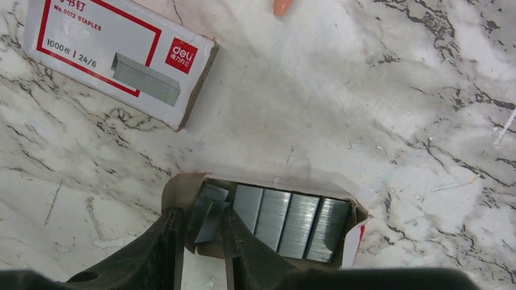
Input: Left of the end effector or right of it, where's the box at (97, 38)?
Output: Left
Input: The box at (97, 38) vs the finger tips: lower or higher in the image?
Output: Higher
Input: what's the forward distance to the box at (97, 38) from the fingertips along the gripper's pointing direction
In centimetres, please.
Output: 3.4 centimetres
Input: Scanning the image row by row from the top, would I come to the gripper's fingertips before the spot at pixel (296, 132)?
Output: No
